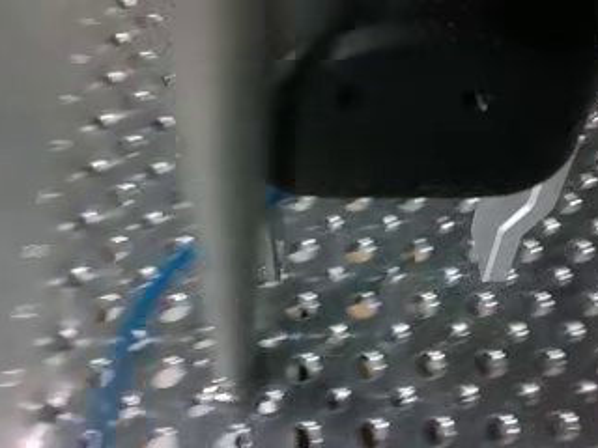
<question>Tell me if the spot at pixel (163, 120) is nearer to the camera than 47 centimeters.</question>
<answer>Yep</answer>
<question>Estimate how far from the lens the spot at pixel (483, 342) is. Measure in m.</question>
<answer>I'd say 0.181 meters.</answer>
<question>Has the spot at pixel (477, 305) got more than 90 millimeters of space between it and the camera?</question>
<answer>Yep</answer>
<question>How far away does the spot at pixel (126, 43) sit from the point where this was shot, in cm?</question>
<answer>Its depth is about 22.9 centimeters.</answer>
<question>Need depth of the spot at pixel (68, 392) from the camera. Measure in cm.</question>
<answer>Around 16.6 centimeters.</answer>
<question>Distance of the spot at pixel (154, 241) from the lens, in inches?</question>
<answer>Depth: 7.5 inches.</answer>
